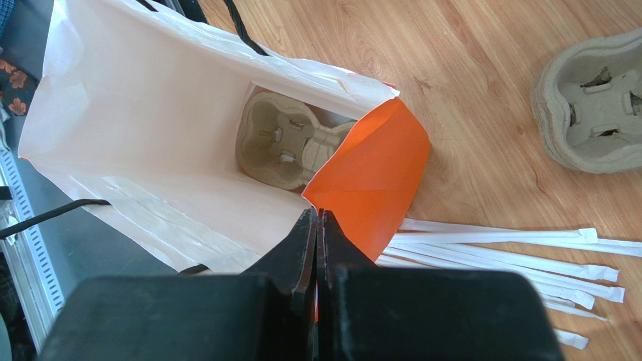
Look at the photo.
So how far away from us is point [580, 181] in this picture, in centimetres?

31.7

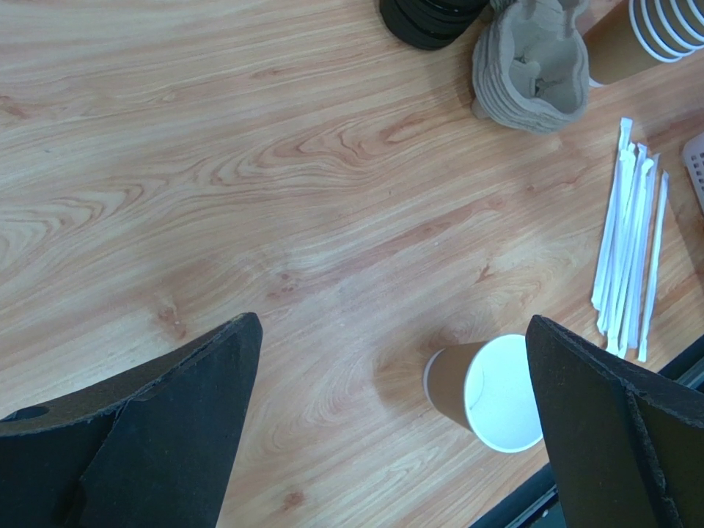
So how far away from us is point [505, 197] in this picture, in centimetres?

48.1

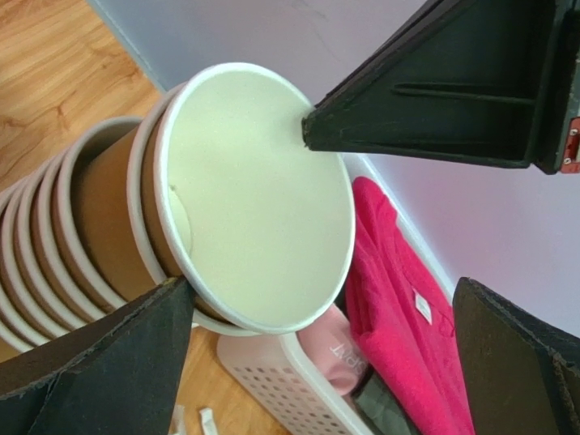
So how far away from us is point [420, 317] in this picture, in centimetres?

46.8

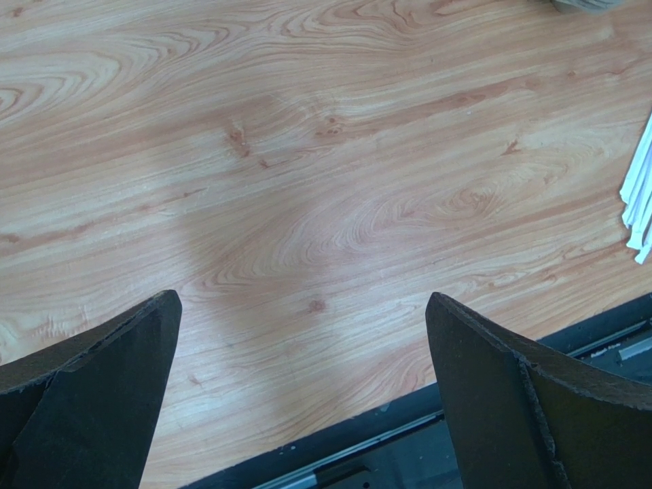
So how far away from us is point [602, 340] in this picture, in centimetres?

50.8

